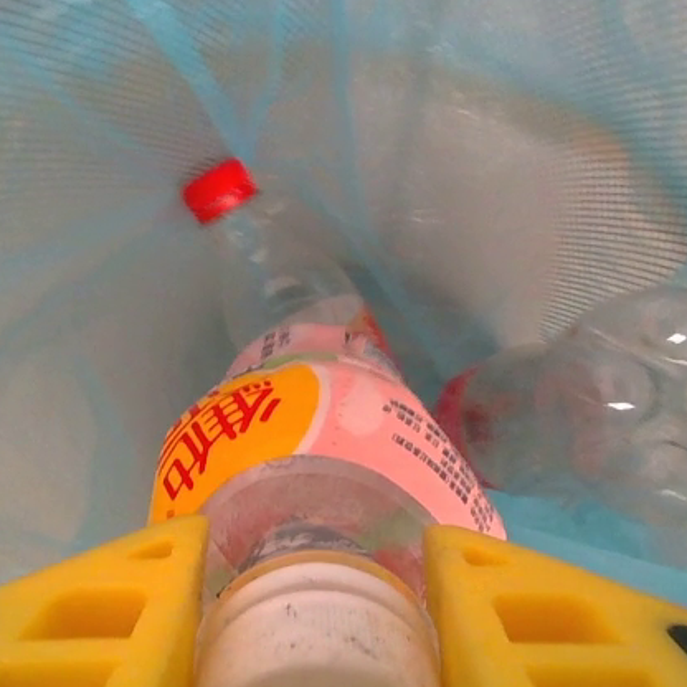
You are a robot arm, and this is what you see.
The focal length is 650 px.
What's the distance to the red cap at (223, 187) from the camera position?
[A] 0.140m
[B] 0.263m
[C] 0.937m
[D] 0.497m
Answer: [B]
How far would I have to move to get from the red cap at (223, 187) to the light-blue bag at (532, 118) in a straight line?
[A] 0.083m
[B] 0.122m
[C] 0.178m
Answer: [B]
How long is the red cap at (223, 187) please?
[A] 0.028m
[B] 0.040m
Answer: [A]
